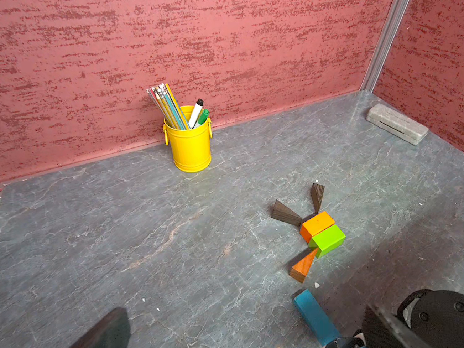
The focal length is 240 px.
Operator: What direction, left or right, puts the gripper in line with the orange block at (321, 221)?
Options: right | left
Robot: right
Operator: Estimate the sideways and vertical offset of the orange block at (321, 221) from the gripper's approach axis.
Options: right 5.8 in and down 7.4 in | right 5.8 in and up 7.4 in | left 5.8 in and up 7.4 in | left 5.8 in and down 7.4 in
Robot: right 5.8 in and down 7.4 in
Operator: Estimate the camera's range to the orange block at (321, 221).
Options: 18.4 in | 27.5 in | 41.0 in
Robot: 18.4 in
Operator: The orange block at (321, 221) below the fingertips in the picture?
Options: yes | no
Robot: no
